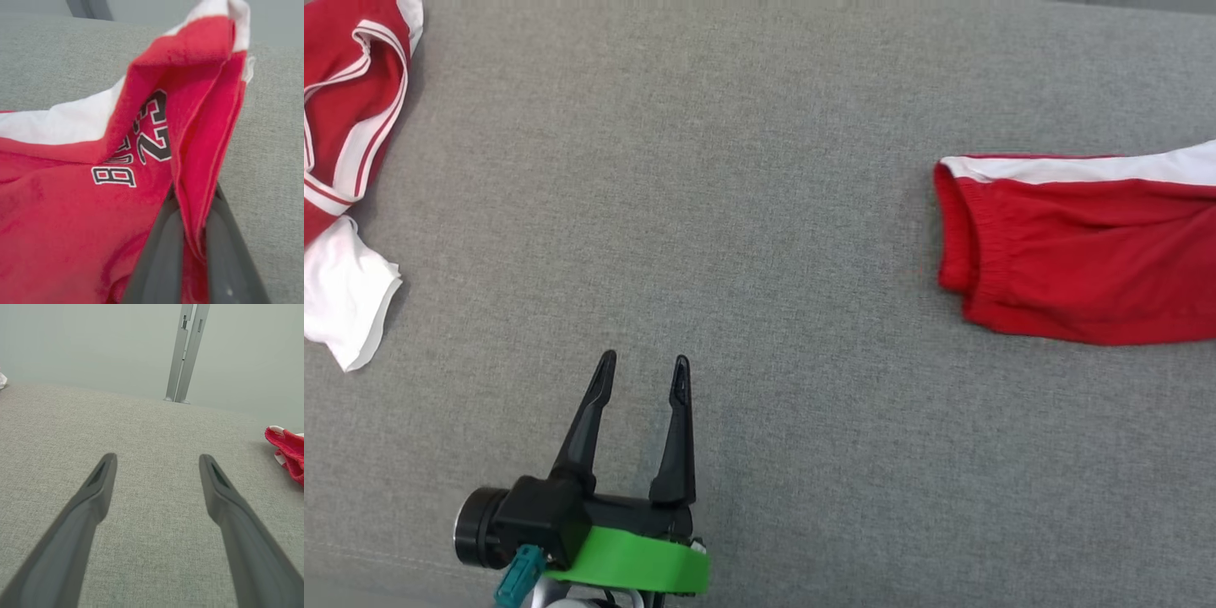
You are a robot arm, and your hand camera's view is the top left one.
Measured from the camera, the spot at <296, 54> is 20 cm away.
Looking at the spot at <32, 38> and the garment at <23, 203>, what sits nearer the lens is the garment at <23, 203>.
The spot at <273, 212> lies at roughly 14 cm from the camera.
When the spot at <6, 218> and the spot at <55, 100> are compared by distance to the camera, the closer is the spot at <6, 218>.
